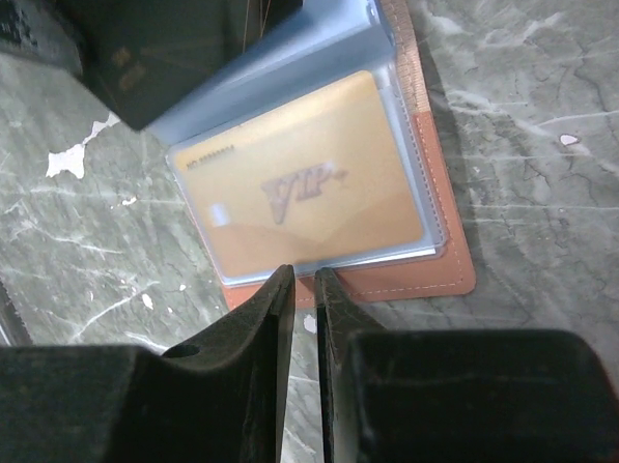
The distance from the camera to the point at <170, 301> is 20.3 cm.
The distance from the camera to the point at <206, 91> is 13.7 cm.
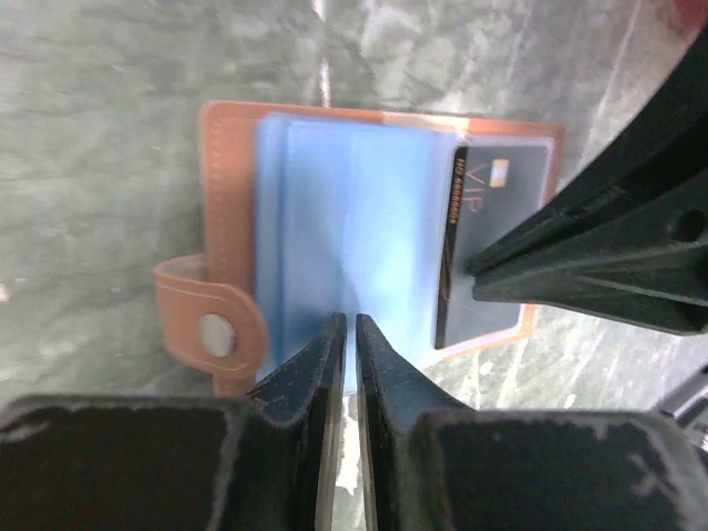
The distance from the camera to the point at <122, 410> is 3.4 cm.
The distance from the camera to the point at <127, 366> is 12.2 cm.
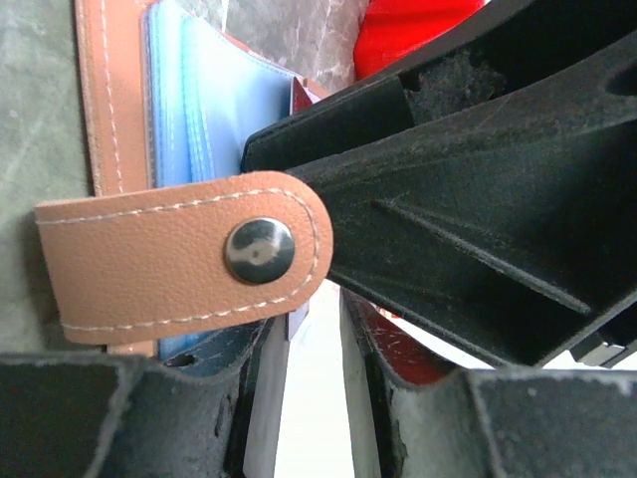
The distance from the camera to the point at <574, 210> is 7.7 cm.
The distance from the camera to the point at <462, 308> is 9.5 cm.
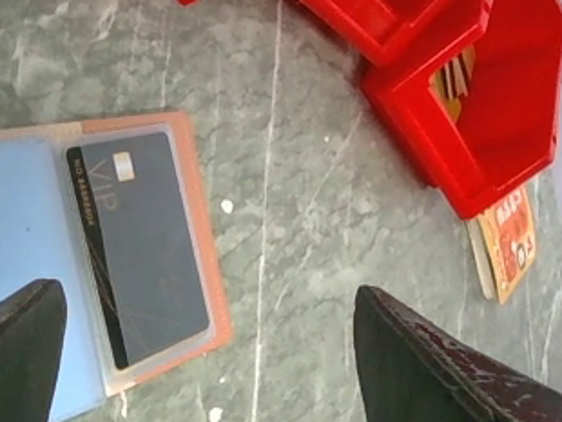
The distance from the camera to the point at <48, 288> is 13.6 cm.
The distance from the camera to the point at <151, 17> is 31.1 cm.
